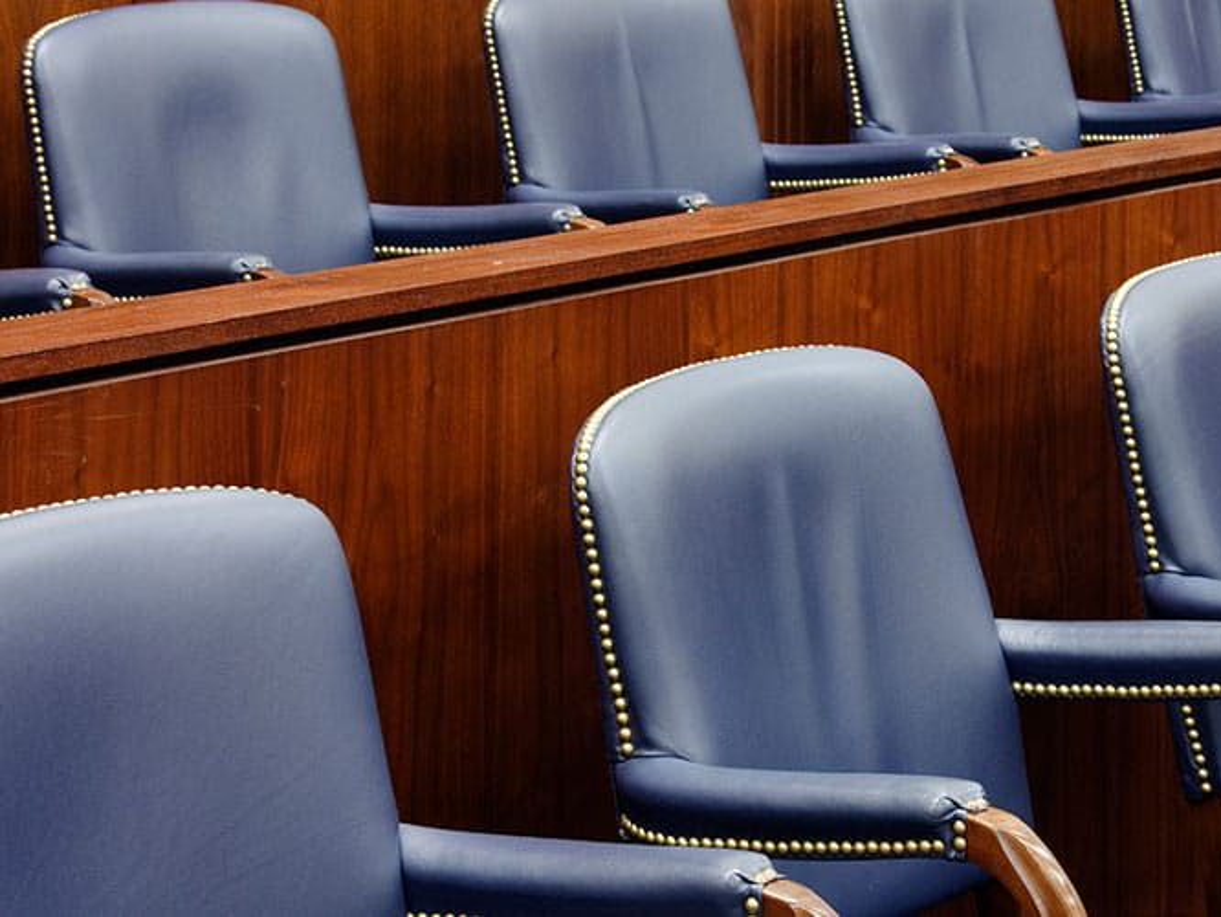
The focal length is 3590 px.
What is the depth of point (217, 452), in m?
3.36
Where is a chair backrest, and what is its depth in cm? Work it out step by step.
Position in the image: (792, 585)
Opposite edges: (666, 376), (974, 877)
Apparent size = √((974 - 666)² + (877 - 376)²) = 588 px
True size ≈ 57.6 cm
Depth = focal length · true size / apparent size = 3590 · 57.6 / 588 = 351.7 cm
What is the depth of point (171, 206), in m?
5.10
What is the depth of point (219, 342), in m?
3.37
